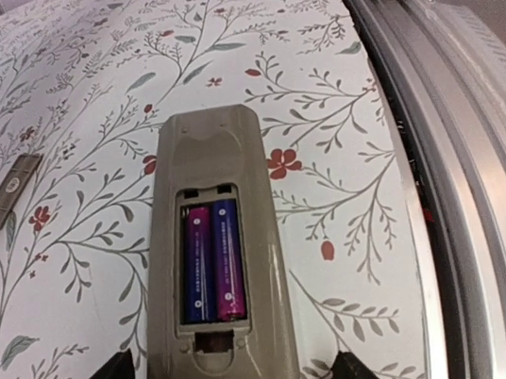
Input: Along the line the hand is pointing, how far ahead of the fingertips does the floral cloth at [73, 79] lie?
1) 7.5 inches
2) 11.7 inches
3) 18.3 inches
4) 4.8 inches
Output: 1
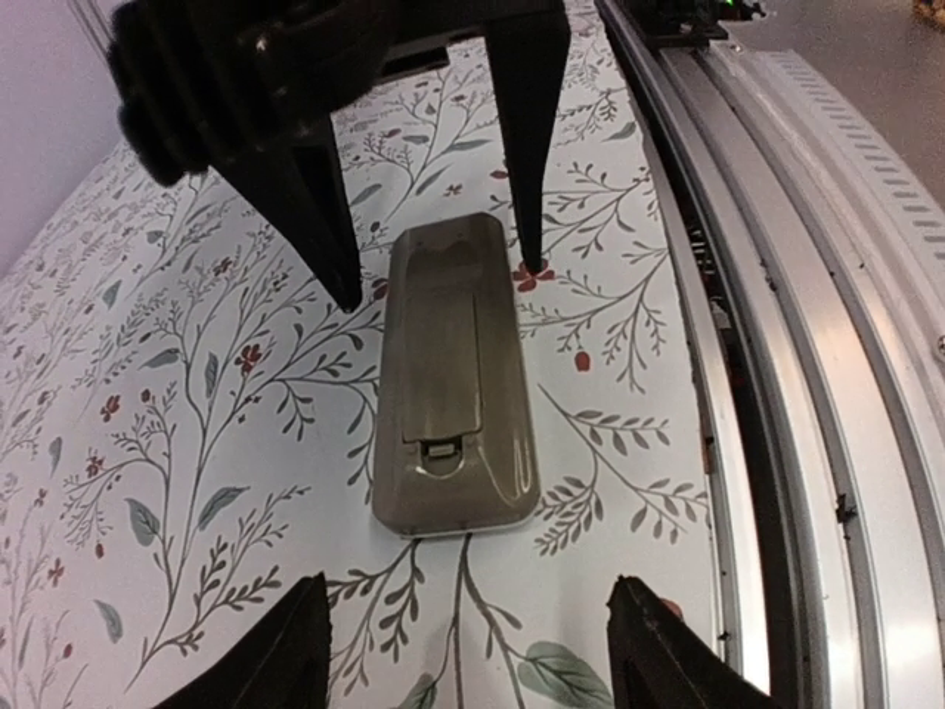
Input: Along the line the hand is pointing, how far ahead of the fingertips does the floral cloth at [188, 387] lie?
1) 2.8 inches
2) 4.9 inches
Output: 2
